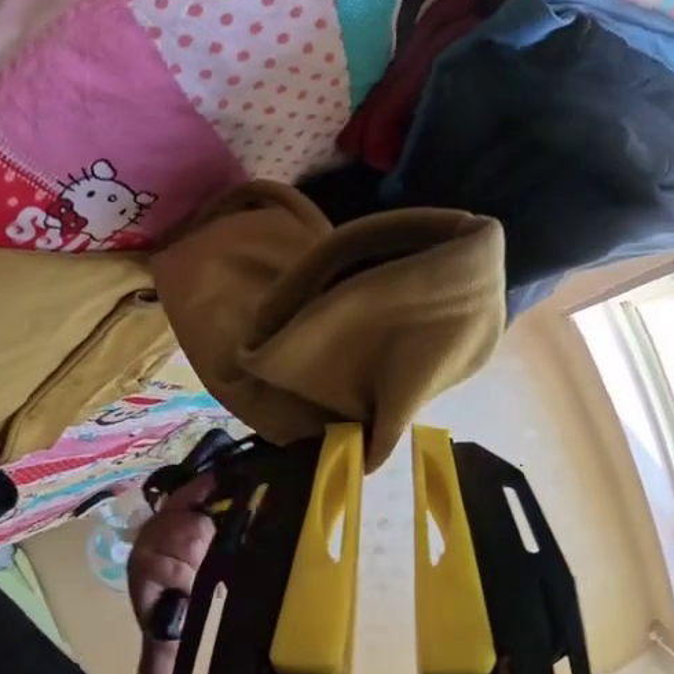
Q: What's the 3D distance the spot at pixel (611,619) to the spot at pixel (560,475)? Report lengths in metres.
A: That's roughly 1.03 m.
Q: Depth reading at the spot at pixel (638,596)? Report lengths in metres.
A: Roughly 1.46 m.
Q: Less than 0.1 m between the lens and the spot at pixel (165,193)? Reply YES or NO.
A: NO
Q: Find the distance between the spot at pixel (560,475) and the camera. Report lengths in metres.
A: 1.68 m or so.
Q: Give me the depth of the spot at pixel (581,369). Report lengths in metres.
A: About 1.70 m.
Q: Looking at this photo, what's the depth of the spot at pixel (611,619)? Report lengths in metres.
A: Depth: 1.45 m.
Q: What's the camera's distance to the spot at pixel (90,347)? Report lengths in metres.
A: 0.46 m from the camera.
